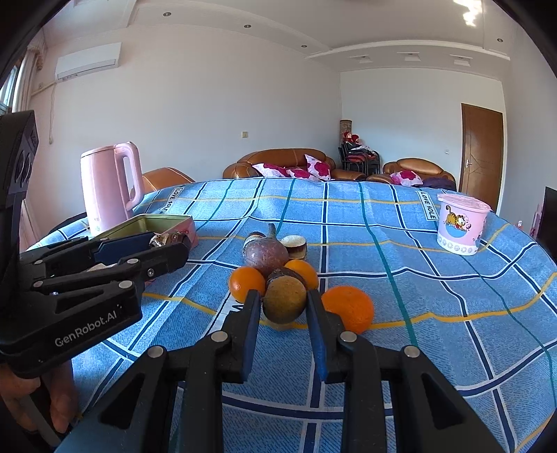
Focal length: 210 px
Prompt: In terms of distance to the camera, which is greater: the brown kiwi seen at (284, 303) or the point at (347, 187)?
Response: point at (347, 187)

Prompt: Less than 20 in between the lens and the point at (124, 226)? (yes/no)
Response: yes

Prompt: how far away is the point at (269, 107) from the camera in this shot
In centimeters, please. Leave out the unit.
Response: 276.4

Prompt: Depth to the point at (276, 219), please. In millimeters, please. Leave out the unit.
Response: 394

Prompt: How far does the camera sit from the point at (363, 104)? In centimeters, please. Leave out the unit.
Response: 351.1

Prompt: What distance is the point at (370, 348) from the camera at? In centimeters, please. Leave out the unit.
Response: 6.4

